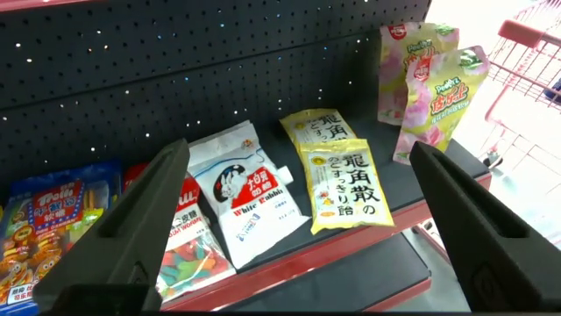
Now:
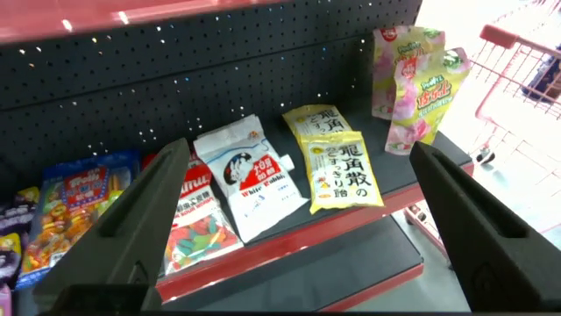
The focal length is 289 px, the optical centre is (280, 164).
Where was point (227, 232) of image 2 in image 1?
[217, 257]
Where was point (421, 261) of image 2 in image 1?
[428, 274]
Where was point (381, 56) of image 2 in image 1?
[389, 56]
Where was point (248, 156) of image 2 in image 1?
[241, 169]
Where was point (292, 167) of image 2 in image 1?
[290, 180]
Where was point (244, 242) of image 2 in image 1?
[236, 269]
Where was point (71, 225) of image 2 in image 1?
[37, 250]
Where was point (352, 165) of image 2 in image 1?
[358, 178]
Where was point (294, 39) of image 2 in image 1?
[292, 37]
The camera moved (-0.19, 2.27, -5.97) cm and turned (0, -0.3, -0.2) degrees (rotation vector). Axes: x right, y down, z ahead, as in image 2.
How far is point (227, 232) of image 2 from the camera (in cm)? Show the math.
Match in image 1: (217, 257)
Lens distortion: small
Corrected for the turn = (217, 257) rotated by (0, 0.3, 0.2) degrees = (218, 257)
Disparity in y = 257 - 232 = 25 px
Pixels from centre = 257 - 164 = 93 px
Depth = (focal length * move down - pixels from centre * move ahead) / disparity = (289 * 2.27 - 93 * (-5.97)) / 25 = (656.03 - (-555.21)) / 25 = 1211.24 / 25 = 48.4 cm
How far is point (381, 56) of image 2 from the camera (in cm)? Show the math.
Match in image 1: (389, 56)
Lens distortion: small
Corrected for the turn = (389, 56) rotated by (0, 0.3, 0.2) degrees = (391, 56)
Disparity in x = 391 - 381 = 10 px
Pixels from centre = 391 - 280 = 111 px
Depth = (focal length * move right - pixels from centre * move ahead) / disparity = (289 * (-0.19) - 111 * (-5.97)) / 10 = (-54.91 - (-662.67)) / 10 = 607.76 / 10 = 60.8 cm
